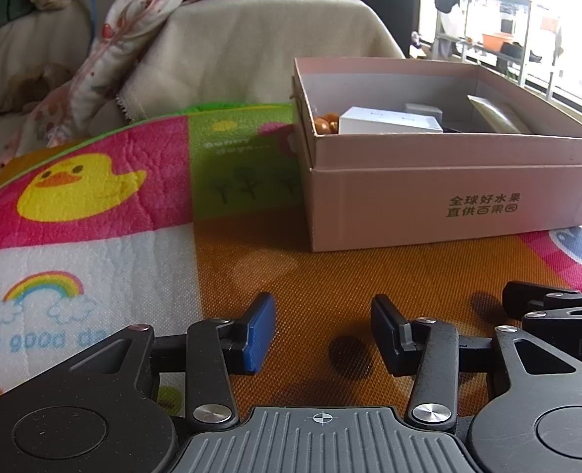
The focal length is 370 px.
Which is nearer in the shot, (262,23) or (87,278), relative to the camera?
(87,278)

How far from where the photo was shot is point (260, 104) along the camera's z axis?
435mm

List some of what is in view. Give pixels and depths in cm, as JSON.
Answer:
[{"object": "white flat box", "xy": [387, 121], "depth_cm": 23.1}, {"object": "pink cardboard box", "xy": [450, 206], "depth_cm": 18.9}]

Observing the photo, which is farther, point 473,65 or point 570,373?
point 473,65

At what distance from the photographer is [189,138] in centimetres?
33.8

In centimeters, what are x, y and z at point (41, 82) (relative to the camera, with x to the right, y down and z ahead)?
(-59.6, -34.6, 67.6)

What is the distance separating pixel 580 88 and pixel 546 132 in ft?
7.331

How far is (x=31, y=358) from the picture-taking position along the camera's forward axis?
0.469 feet

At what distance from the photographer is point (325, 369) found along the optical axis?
0.482 ft

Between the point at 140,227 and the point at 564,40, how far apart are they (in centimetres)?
230.1

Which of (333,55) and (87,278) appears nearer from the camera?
(87,278)

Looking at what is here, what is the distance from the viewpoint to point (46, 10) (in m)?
0.720

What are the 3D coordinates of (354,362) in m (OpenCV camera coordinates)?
(0.026, 0.053, 0.149)

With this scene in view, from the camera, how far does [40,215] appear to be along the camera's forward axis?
0.240 meters

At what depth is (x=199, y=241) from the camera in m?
0.218

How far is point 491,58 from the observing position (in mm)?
2084

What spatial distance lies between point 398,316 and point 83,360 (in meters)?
0.093

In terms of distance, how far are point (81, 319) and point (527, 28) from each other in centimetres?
217.7
